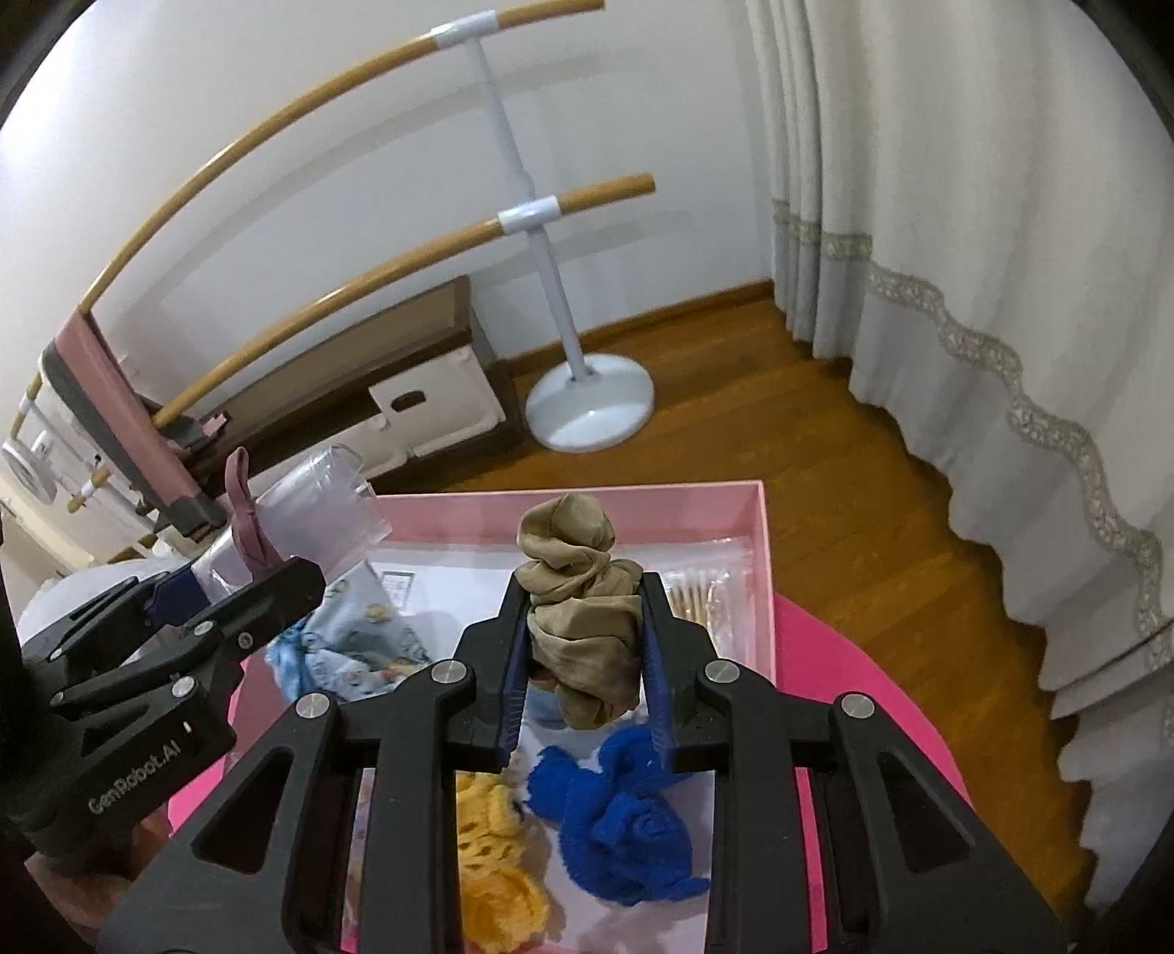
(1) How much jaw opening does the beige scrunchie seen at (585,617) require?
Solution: About 2.6 cm
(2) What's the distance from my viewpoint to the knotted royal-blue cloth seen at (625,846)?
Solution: About 11.6 cm
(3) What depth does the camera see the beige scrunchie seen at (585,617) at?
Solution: About 9.7 cm
